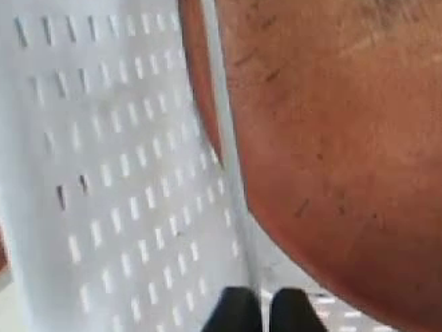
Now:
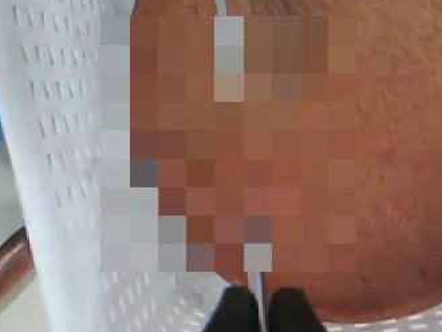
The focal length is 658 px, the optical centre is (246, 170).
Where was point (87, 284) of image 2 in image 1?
[93, 272]
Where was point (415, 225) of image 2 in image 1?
out of view
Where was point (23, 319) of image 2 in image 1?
hidden
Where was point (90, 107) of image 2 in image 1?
[115, 9]
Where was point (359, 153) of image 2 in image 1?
out of view
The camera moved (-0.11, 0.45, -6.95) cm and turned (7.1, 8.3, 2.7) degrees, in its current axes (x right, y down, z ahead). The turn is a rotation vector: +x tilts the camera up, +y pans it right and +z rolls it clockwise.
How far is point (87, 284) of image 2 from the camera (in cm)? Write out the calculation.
Same point in image 1: (93, 272)
Lens distortion: small
With the camera's turn undone = (93, 272) rotated by (-7.1, -8.3, -2.7) degrees = (-10, 375)
Disparity in x = -10 - 87 = -97 px
Pixels from centre = -10 - 246 = -256 px
Depth = (focal length · move right - pixels from centre · move ahead) / disparity = (658 · (-0.11) - (-256) · (-6.95)) / (-97) = (-72.38 - 1779.2) / (-97) = -1851.58 / (-97) = 19.1 cm
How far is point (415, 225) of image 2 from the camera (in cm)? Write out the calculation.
Same point in image 1: out of view, so can't triangulate
Depth ≈ 20.2 cm
